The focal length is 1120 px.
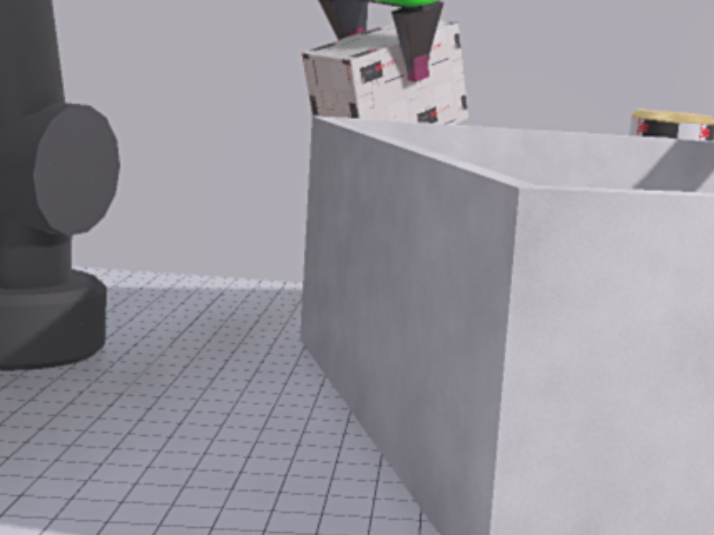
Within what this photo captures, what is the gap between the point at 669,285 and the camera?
1.044 ft

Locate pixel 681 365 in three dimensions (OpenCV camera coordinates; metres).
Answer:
(0.096, 0.029, 0.324)

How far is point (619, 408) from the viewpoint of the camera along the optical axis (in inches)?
12.69

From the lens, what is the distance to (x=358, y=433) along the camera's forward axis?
1.516 feet

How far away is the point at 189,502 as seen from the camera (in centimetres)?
38.6

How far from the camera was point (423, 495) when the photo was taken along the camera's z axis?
38.4cm

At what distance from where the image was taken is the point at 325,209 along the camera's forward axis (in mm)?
552

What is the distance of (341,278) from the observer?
51.3cm

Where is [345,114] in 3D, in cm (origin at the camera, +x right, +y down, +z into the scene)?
(-0.9, -12.0, 88.3)

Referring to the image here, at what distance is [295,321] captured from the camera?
25.59 inches

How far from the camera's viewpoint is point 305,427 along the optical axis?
1.534ft

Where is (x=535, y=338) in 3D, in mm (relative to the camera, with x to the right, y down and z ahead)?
(50, 20, 312)
